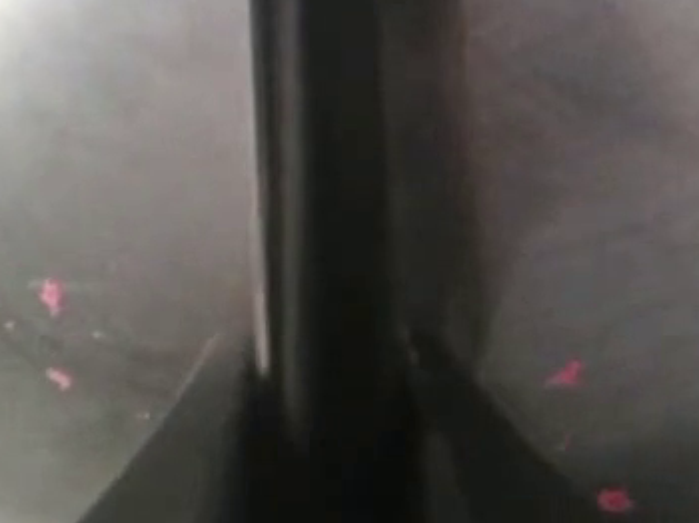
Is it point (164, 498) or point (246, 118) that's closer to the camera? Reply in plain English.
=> Looks like point (164, 498).
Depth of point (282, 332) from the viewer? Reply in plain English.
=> 10.7 cm.
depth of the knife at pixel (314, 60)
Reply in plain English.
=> 10.7 cm, roughly.
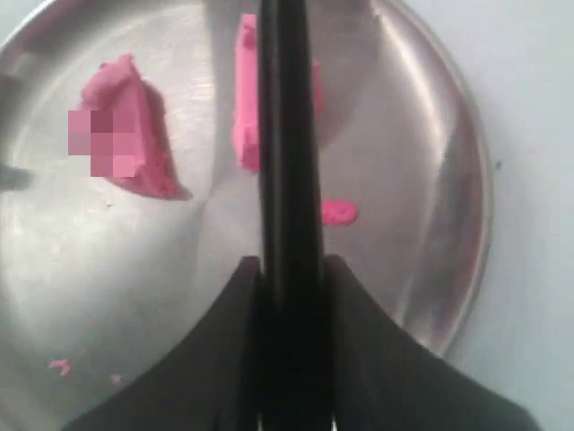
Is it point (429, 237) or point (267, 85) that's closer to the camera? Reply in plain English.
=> Looks like point (267, 85).
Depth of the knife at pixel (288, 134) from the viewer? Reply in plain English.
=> 10.9 cm.
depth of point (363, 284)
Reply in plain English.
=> 20.3 cm, roughly.
